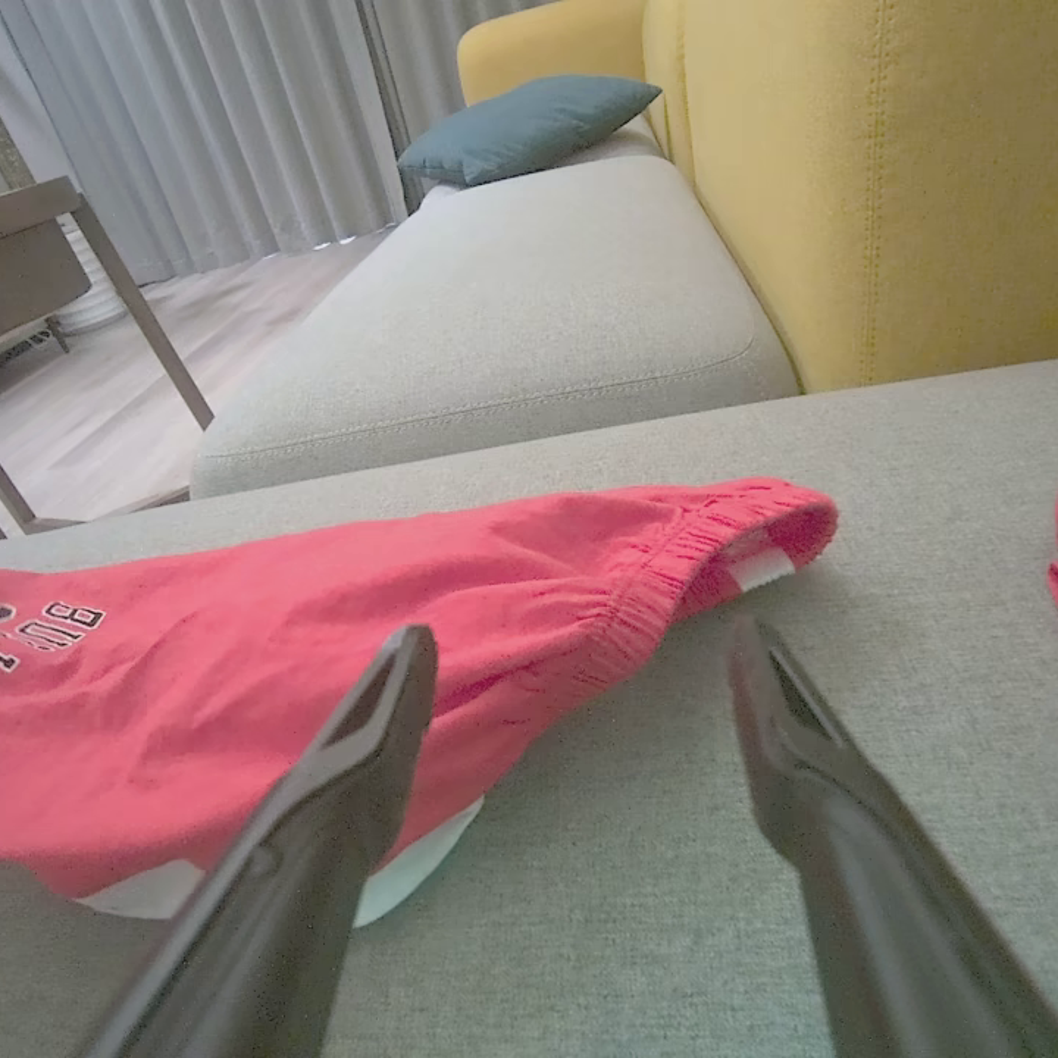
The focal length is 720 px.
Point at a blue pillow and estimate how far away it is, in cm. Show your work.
Location: (520, 130)
Edges: (416, 175), (639, 82)
Span in pixels = √((639 − 416)² + (175 − 82)²) = 242 px
Physical span ≈ 53.0 cm
Distance from the camera = focal length × physical span ÷ span in pixels = 720 × 53.0 ÷ 242 = 157.7 cm
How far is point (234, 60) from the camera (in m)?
3.098
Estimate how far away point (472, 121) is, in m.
1.586
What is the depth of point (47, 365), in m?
2.666
